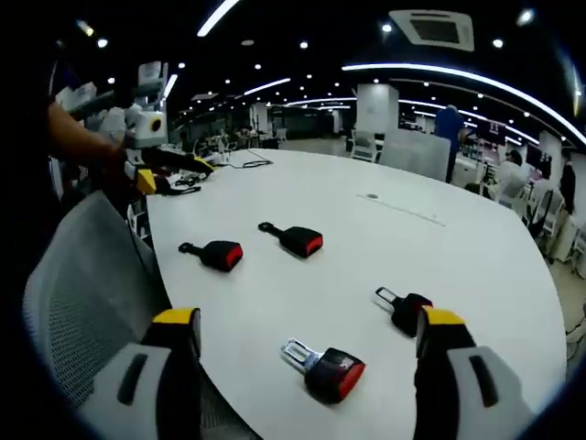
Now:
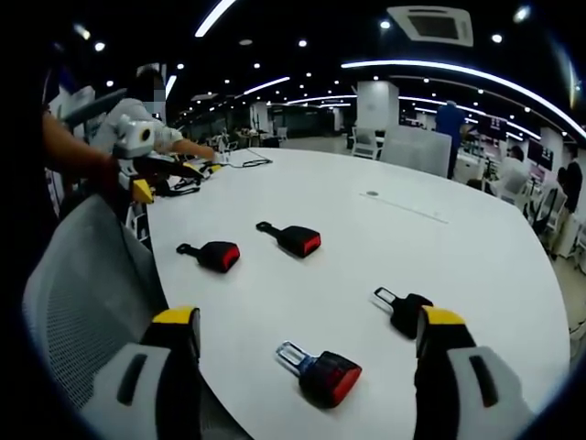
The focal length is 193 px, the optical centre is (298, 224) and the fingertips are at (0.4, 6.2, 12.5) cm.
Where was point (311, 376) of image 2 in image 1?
[316, 373]
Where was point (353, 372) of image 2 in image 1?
[357, 368]
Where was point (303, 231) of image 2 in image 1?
[305, 232]
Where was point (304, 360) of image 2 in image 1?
[309, 357]
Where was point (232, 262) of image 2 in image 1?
[235, 261]
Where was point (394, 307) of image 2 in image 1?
[394, 306]
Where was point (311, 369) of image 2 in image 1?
[316, 366]
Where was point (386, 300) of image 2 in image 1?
[387, 299]
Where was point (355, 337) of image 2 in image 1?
[357, 335]
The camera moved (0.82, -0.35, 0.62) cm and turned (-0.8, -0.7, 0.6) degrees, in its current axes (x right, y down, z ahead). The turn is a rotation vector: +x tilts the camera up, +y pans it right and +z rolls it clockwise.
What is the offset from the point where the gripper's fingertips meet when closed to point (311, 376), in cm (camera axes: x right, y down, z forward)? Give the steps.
Match in image 1: (316, 373)
Lens distortion: too large to triangulate
Depth by eye ≈ 13.6 cm
Right of the camera ≈ 1.3 cm
Down from the camera ≈ 14.1 cm
Offset = (right, down, depth) - fingertips = (1.3, 14.1, 13.6) - (0.4, 6.2, 12.5) = (0.9, 7.9, 1.1) cm
Is that point where the fingertips would close? no
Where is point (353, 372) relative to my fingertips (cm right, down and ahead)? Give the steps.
Match in image 1: (357, 368)
Lens distortion: too large to triangulate
Depth by eye ≈ 13.5 cm
Right of the camera ≈ 5.2 cm
Down from the camera ≈ 13.9 cm
Offset = (right, down, depth) - fingertips = (5.2, 13.9, 13.5) - (0.4, 6.2, 12.5) = (4.8, 7.7, 1.0) cm
Is that point where the fingertips would close? no
